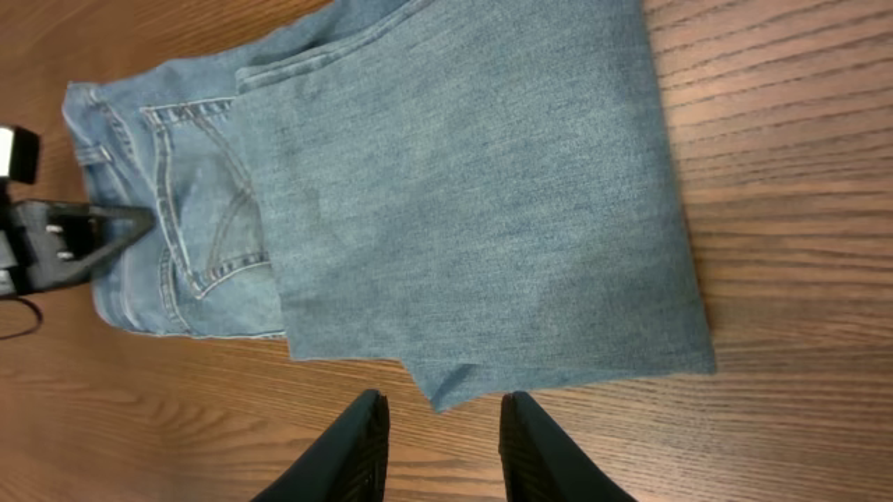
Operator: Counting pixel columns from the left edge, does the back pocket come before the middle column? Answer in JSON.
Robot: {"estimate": "yes"}
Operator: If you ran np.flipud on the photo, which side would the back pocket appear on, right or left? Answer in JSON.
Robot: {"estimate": "left"}
